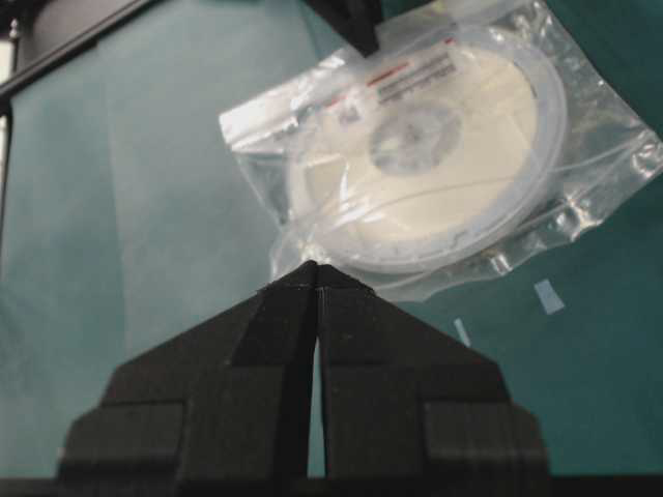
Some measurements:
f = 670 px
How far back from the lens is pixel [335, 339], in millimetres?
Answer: 102 millimetres
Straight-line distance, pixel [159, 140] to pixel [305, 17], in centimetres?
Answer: 14.9 centimetres
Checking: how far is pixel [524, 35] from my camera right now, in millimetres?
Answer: 411 millimetres
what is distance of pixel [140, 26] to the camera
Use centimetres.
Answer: 62.4 centimetres
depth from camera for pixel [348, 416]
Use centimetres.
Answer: 7.9 centimetres
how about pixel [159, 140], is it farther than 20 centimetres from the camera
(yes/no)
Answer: Yes
